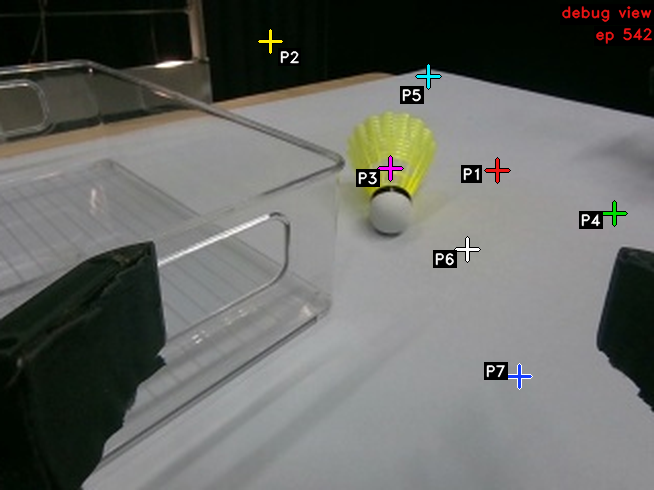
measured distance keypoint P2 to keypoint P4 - 1.30 m
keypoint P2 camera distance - 1.40 m
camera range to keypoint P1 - 0.39 m
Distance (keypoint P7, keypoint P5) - 0.56 m
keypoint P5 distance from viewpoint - 0.65 m
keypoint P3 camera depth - 0.29 m
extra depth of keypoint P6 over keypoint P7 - 0.08 m
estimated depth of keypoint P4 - 0.33 m
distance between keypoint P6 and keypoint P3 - 0.07 m
